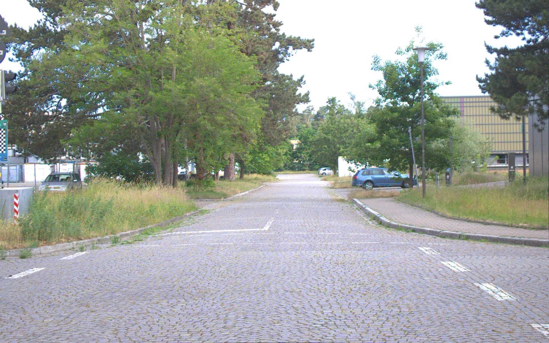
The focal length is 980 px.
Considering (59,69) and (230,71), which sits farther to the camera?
(59,69)

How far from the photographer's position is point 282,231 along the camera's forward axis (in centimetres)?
2274

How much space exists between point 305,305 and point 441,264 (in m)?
4.77

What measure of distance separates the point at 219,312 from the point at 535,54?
2874 cm

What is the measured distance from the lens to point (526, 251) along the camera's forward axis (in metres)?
17.4

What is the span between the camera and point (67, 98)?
60.2 metres

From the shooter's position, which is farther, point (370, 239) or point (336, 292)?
point (370, 239)

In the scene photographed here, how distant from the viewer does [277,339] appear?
825cm

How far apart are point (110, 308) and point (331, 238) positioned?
34.8 ft

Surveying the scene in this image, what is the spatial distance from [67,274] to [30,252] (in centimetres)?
336

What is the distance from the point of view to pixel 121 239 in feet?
66.3

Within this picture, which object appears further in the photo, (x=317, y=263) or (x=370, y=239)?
(x=370, y=239)

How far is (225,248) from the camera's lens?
1806 cm

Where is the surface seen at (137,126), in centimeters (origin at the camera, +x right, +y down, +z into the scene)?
(-698, -213, 5072)

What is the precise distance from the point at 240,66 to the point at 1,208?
94.7 ft

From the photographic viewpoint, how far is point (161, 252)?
17.6 m

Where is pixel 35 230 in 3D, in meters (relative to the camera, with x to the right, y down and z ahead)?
(-4.34, 1.14, 17.88)

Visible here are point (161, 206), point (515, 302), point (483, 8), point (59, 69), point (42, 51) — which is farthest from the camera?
point (42, 51)

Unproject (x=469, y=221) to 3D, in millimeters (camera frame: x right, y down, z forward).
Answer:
(4951, 1349, 24634)

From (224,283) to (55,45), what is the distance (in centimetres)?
4854

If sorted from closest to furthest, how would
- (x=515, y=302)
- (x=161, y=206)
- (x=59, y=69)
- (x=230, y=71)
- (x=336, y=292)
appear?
1. (x=515, y=302)
2. (x=336, y=292)
3. (x=161, y=206)
4. (x=230, y=71)
5. (x=59, y=69)

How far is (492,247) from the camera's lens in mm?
18645

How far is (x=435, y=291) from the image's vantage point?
11331 millimetres
